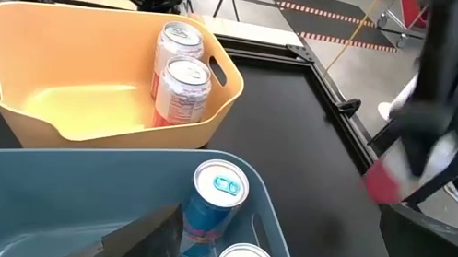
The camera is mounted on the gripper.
[INFO] remaining stroke from fingertips to the silver can at pixel (184, 82): 27.6 centimetres
[INFO] the blue can at pixel (217, 199) left or right of hand: left
[INFO] tool tip to the blue bin at pixel (44, 200): 27.4 centimetres
[INFO] the silver can at pixel (184, 82) horizontal side vs hand: left
[INFO] Vertical TCP aim correction toward the silver can at pixel (184, 82) (wrist cam): up
